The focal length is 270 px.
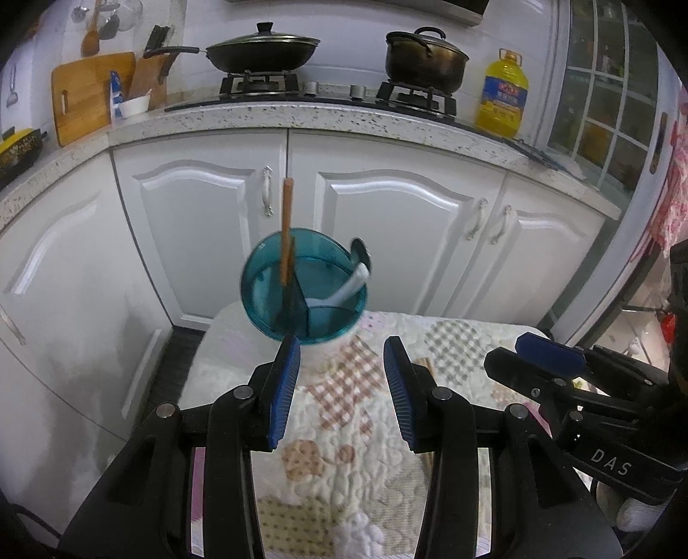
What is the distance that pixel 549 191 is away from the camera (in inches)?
17.63

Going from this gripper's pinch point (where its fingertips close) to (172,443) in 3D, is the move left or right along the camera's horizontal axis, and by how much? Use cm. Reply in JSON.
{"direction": "left", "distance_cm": 5.0}

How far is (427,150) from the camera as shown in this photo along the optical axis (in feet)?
1.406

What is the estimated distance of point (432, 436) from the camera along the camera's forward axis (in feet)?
0.202

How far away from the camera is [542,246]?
560 millimetres

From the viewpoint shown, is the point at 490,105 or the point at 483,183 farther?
the point at 490,105

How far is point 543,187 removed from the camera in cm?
44.5

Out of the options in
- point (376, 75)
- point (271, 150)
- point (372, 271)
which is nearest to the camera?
point (271, 150)

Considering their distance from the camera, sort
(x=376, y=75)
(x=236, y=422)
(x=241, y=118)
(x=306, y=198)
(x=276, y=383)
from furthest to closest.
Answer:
(x=376, y=75) > (x=306, y=198) > (x=241, y=118) > (x=276, y=383) > (x=236, y=422)

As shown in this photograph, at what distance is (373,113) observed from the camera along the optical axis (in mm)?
371

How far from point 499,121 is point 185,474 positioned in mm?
1090

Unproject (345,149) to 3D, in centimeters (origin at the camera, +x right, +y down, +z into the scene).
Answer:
(0.9, -23.8, 44.0)

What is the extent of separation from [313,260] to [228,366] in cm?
17.2

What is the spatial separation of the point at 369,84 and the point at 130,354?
47.28 inches

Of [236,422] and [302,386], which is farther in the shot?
[302,386]

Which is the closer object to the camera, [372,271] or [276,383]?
[276,383]

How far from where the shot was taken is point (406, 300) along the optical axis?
70.6 centimetres

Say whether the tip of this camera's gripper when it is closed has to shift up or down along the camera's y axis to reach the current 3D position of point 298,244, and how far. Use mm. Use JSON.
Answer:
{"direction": "up", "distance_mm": 74}

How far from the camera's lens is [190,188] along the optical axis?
48.6cm

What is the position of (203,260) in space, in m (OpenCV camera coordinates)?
(-0.359, -0.053, 0.627)

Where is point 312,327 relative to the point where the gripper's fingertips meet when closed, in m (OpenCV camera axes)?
(-0.027, 0.011, 0.128)

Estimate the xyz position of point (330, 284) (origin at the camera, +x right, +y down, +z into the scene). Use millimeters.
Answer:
(-11, 4, 293)

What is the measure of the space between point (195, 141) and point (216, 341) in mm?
384

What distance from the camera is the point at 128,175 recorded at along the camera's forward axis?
445 millimetres

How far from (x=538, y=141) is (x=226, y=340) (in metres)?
1.302

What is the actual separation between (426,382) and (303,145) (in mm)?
460

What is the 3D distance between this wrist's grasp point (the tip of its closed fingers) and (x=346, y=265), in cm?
15.7
